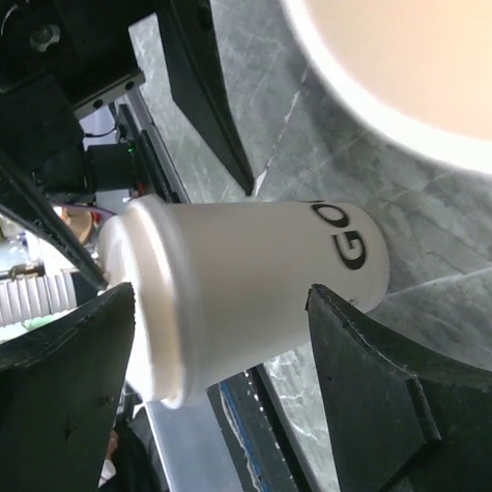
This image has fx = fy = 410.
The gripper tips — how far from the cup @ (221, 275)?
9 mm.
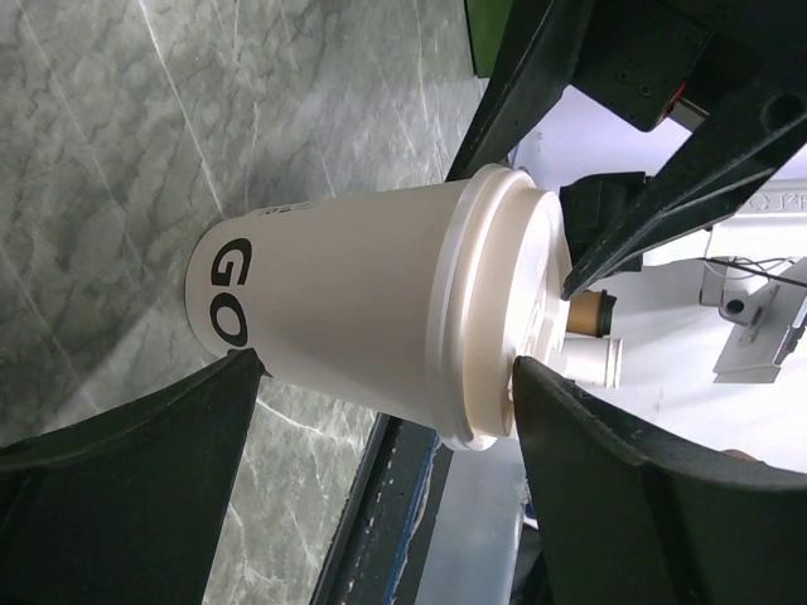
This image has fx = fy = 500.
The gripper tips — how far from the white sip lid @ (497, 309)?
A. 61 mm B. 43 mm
B
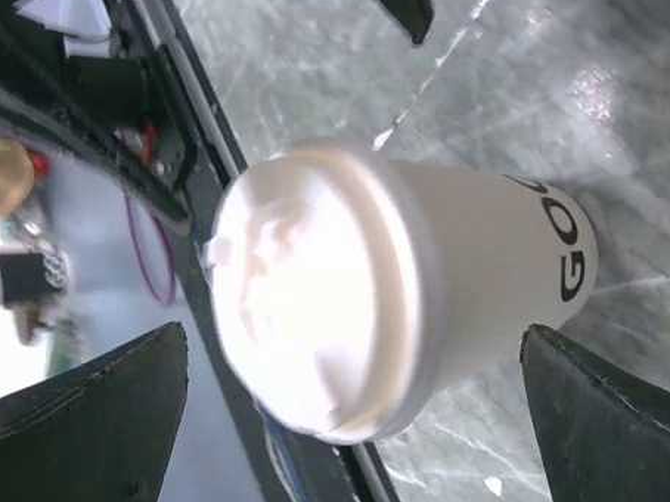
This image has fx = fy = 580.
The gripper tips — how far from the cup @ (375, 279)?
20 mm.
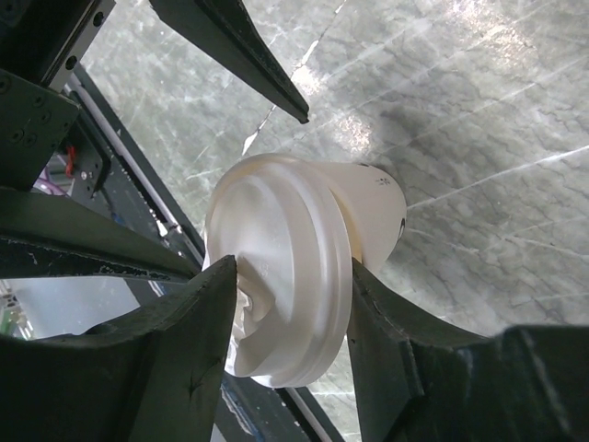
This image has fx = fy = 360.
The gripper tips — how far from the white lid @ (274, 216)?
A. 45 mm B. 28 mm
B
